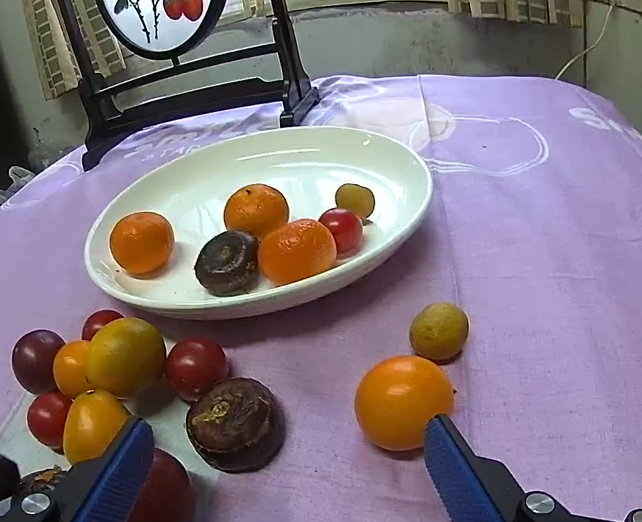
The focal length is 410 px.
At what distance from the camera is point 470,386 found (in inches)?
6.62

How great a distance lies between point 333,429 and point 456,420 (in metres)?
0.053

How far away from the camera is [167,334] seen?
22.6 cm

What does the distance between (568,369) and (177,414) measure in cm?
19.1

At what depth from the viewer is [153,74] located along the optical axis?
53.3 cm

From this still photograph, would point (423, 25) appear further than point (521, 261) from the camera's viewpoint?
Yes

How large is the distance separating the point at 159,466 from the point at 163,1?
57.9 centimetres

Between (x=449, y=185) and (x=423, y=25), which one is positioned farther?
(x=423, y=25)

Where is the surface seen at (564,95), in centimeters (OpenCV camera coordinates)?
(34.0, -24.0, 46.4)

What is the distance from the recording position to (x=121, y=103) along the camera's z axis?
4.089 ft

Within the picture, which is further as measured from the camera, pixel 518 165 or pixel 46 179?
pixel 46 179

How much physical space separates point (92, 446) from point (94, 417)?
1.3cm

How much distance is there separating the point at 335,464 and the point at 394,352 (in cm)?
6.6

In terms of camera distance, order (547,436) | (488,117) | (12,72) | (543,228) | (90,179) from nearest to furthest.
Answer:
(547,436) < (543,228) < (488,117) < (90,179) < (12,72)

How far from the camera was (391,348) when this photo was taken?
0.645 ft

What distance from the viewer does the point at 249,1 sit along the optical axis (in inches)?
38.90

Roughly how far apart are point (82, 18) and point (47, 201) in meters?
0.933

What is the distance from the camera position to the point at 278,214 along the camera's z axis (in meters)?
0.265

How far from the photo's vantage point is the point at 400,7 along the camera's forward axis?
934mm

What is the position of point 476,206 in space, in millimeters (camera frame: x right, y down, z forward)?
(114, -42, 283)

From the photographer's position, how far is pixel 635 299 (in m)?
0.185

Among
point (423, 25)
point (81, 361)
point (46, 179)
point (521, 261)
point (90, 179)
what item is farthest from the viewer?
point (423, 25)

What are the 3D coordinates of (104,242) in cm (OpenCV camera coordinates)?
(-16.1, -1.7, 27.6)
